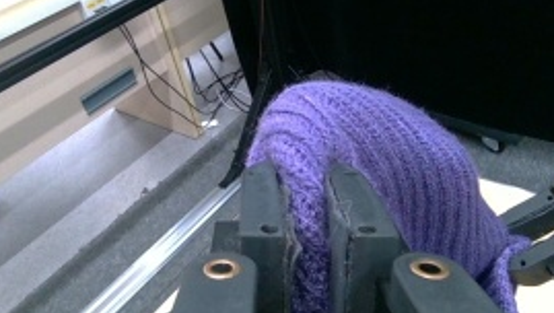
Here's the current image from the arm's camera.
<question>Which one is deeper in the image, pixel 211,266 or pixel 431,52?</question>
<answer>pixel 431,52</answer>
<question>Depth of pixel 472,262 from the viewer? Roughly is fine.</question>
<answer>approx. 0.2 m</answer>
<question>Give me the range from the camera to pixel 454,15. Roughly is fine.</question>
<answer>approx. 1.3 m</answer>
